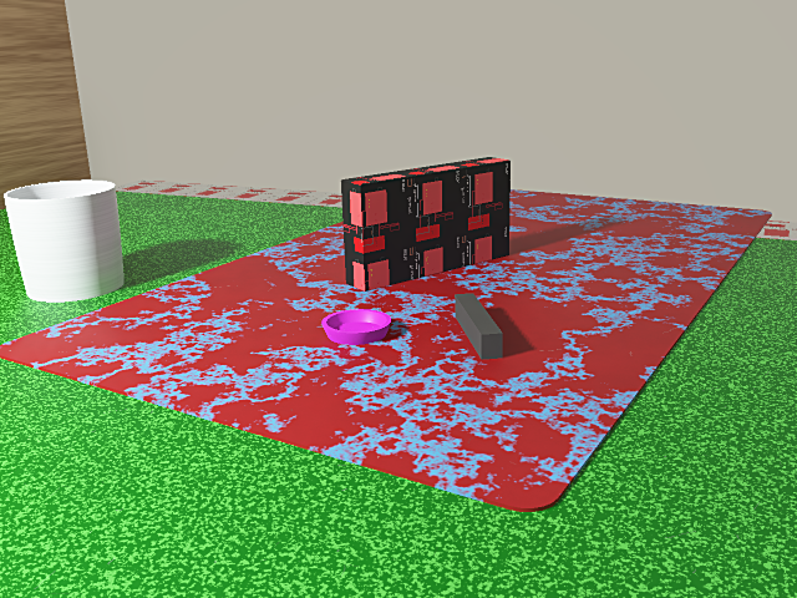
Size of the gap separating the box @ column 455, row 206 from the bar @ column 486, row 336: 0.10 m
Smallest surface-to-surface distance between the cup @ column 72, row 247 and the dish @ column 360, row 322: 0.23 m
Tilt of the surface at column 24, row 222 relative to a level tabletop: 89°
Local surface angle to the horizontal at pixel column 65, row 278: 86°
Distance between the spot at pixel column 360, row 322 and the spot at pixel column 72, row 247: 0.26 m
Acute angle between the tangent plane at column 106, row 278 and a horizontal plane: 86°
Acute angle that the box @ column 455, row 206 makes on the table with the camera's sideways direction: 37°
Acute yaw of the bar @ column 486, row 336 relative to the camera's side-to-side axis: 82°
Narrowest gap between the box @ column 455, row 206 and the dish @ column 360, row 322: 0.07 m
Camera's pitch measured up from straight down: 71°
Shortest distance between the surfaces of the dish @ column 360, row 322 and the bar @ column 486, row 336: 0.05 m
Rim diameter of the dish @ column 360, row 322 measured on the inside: 0.04 m
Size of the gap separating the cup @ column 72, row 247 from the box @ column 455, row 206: 0.20 m
